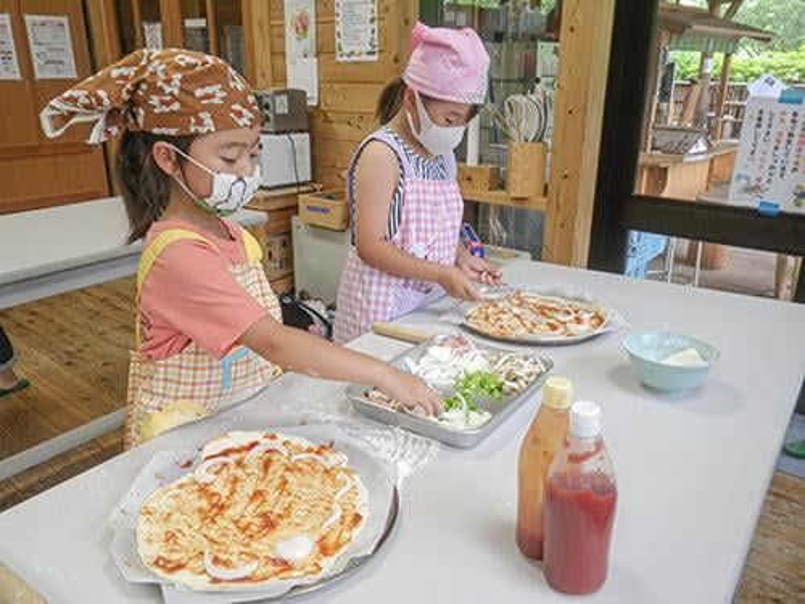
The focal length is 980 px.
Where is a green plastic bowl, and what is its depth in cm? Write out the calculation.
Pixel: (659, 351)
Endpoints: (623, 347), (710, 368)
Size in the image = √((710 - 623)² + (368 - 347)²) = 89 px
Physical size ≈ 13.6 cm
Depth = focal length · physical size / size in the image = 980 · 13.6 / 89 = 149.8 cm
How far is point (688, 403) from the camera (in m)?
1.472
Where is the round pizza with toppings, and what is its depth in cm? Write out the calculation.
Pixel: (253, 514)
Endpoints: (137, 543), (364, 487)
Size in the image = √((364 - 137)² + (543 - 487)²) = 234 px
Physical size ≈ 28.5 cm
Depth = focal length · physical size / size in the image = 980 · 28.5 / 234 = 119.4 cm
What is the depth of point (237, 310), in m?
1.397
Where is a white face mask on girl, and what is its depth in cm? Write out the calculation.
Pixel: (224, 189)
Endpoints: (176, 179), (253, 195)
Size in the image = √((253 - 176)² + (195 - 179)²) = 79 px
Physical size ≈ 12.3 cm
Depth = focal length · physical size / size in the image = 980 · 12.3 / 79 = 152.6 cm
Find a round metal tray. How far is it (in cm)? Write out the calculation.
Pixel: (536, 337)
Endpoints: (461, 326), (606, 332)
Size in the image = √((606 - 461)² + (332 - 326)²) = 145 px
Physical size ≈ 24.5 cm
Depth = focal length · physical size / size in the image = 980 · 24.5 / 145 = 165.6 cm
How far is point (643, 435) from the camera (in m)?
1.384
